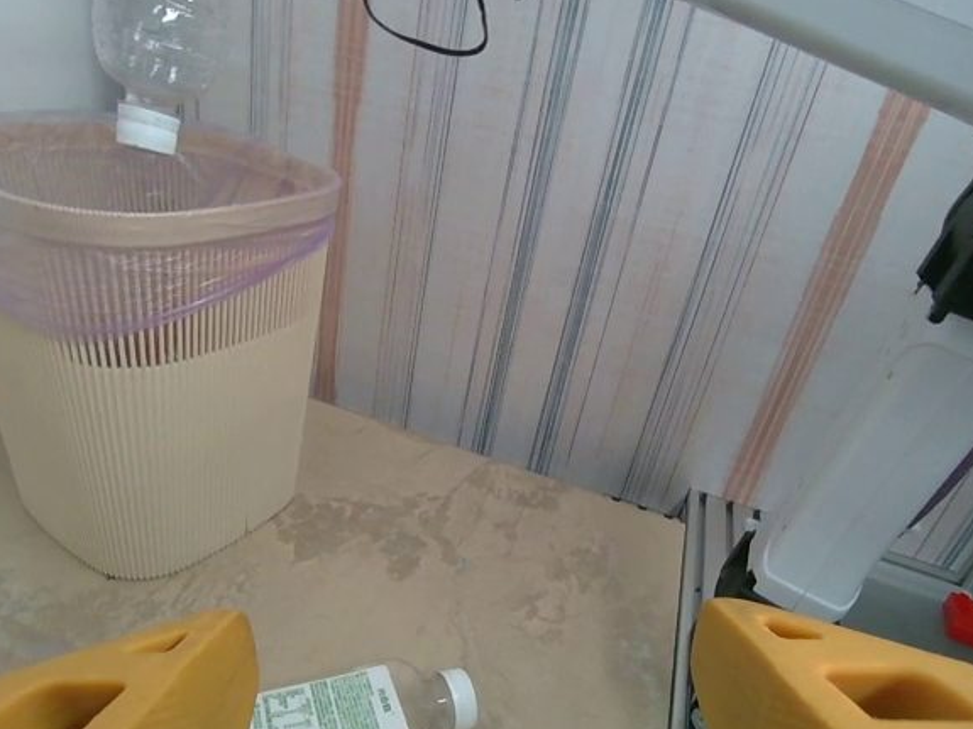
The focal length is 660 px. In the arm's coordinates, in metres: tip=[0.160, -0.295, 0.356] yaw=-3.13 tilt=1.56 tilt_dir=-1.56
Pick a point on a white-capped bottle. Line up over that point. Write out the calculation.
White-capped bottle: at (371, 716)
Spot straight below the gripper: below the picture
Offset right in the picture ≈ -0.014 m
Offset up in the picture ≈ 0.203 m
Picture right, in the arm's axes = (cos(yaw), sin(yaw)) = (cos(-3.13), sin(-3.13)) = (-1.000, -0.012)
Picture up, in the arm's axes = (-sin(yaw), cos(yaw)) = (0.012, -1.000)
Move = offset right × picture right + offset up × picture up = -0.014 × (-1.000, -0.012) + 0.203 × (0.012, -1.000) = (0.016, -0.203) m
Target = tip + move = (0.160, -0.295) + (0.016, -0.203) = (0.176, -0.498) m
Length of the move = √(0.016² + (-0.203)²) = 0.204 m
Already lined up (within 0.02 m)? 0.204 ≥ 0.02, so no
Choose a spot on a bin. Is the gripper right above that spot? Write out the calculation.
Bin: at (141, 286)
Spot straight below the gripper: below the picture
Offset right in the picture ≈ -0.186 m
Offset up in the picture ≈ 0.308 m
Picture right, in the arm's axes = (cos(yaw), sin(yaw)) = (cos(-3.13), sin(-3.13)) = (-1.000, -0.012)
Picture up, in the arm's axes = (-sin(yaw), cos(yaw)) = (0.012, -1.000)
Move = offset right × picture right + offset up × picture up = -0.186 × (-1.000, -0.012) + 0.308 × (0.012, -1.000) = (0.190, -0.306) m
Target = tip + move = (0.160, -0.295) + (0.190, -0.306) = (0.350, -0.601) m
Length of the move = √(0.190² + (-0.306)²) = 0.360 m
Lined up (within 0.02 m)? 0.360 ≥ 0.02, so no
